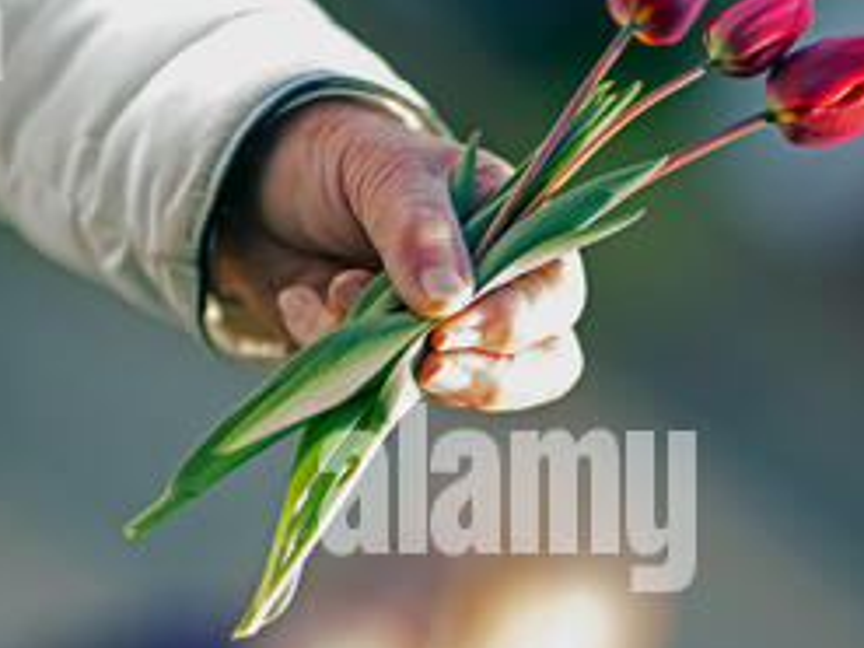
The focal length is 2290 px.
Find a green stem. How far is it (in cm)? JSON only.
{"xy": [554, 141], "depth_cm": 67.0}
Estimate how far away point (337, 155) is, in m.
0.750
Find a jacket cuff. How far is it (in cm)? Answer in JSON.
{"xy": [281, 103], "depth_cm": 76.6}
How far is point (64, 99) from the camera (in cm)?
80.8
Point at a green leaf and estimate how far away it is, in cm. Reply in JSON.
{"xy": [285, 404], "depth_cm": 67.3}
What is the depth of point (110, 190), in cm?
80.7
